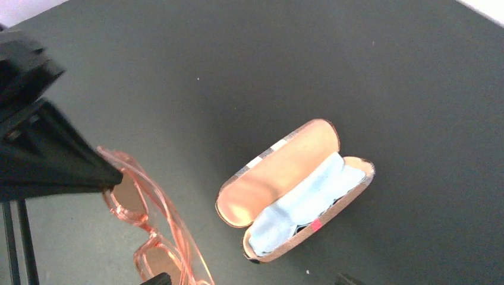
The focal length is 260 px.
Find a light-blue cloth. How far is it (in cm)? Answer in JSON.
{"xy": [334, 178], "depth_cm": 29.2}
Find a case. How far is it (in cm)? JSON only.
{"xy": [275, 171], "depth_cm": 28.2}
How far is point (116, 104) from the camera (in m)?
0.394
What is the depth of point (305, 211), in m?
0.271
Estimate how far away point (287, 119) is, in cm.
35.1
